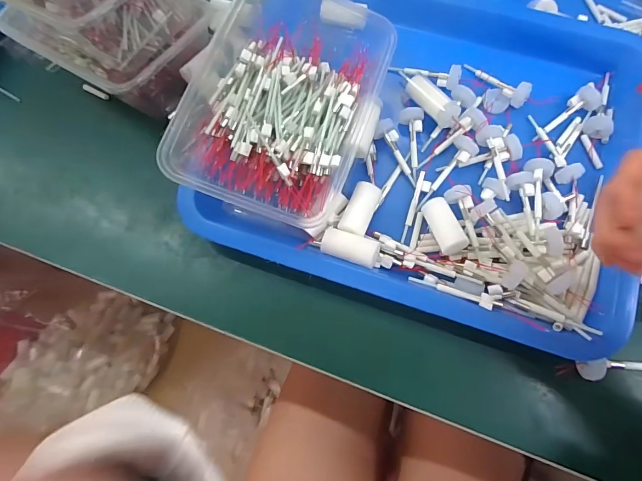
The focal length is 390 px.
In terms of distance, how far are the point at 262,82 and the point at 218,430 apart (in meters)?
0.720

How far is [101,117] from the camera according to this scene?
40.2 centimetres

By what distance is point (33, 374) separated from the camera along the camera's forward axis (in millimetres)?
870

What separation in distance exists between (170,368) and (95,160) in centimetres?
71.2

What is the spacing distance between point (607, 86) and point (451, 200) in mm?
170

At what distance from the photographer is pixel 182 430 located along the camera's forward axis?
204 mm

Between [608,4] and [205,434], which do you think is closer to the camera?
[608,4]

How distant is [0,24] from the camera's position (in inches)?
14.28

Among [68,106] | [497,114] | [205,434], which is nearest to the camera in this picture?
[497,114]

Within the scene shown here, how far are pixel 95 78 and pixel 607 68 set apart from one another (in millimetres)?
430

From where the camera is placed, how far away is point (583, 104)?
0.288 m

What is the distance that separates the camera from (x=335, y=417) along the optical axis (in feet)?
1.639

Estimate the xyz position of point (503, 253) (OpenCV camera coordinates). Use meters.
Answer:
(0.132, 0.009, 0.267)

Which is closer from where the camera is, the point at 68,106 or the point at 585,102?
the point at 585,102

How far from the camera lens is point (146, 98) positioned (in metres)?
0.378

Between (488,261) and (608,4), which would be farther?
(608,4)

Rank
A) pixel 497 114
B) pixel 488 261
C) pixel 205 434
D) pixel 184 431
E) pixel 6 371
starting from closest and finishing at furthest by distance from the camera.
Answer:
pixel 184 431 → pixel 488 261 → pixel 497 114 → pixel 205 434 → pixel 6 371

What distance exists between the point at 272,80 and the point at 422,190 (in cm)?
14.0

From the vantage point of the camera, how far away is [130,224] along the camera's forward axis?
1.121 feet

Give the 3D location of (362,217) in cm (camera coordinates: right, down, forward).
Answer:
(3.3, -1.8, 29.0)

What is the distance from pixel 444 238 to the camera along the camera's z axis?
0.274 m

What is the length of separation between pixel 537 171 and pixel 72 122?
0.433 m

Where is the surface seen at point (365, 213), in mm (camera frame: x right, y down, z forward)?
(35, -22, 291)
